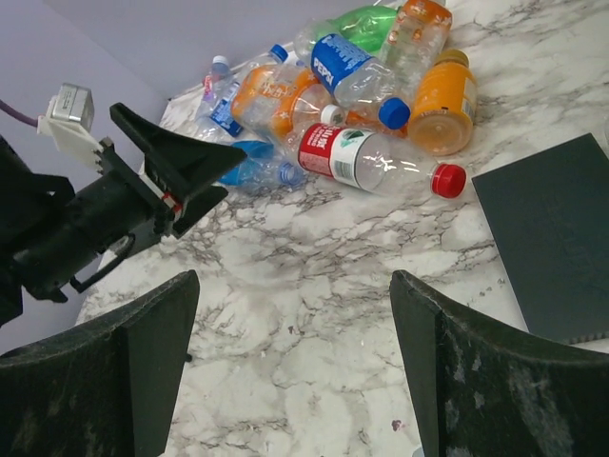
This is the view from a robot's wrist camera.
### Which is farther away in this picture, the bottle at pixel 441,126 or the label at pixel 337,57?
The label.

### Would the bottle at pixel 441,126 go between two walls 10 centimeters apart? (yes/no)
Yes.

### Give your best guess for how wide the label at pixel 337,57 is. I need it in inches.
2.3 inches.

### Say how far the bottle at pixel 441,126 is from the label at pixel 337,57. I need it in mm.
165 millimeters.

